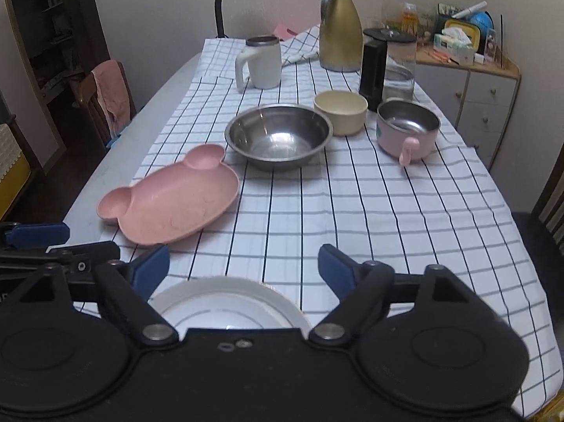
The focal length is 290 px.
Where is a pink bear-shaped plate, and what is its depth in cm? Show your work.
Position in the image: (182, 197)
Edges: (120, 228), (233, 170)
Size in the image = √((233 - 120)² + (228 - 170)²) = 127 px
Actual size ≈ 19.8 cm
Depth = focal length · actual size / size in the image = 290 · 19.8 / 127 = 45.2 cm
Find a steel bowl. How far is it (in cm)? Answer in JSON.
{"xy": [278, 137], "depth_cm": 56.5}
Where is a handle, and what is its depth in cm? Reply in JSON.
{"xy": [410, 144], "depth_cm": 40.3}
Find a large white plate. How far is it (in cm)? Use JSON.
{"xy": [208, 303], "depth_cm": 30.4}
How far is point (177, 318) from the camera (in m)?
0.293
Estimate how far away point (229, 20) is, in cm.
112.9
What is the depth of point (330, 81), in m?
0.765
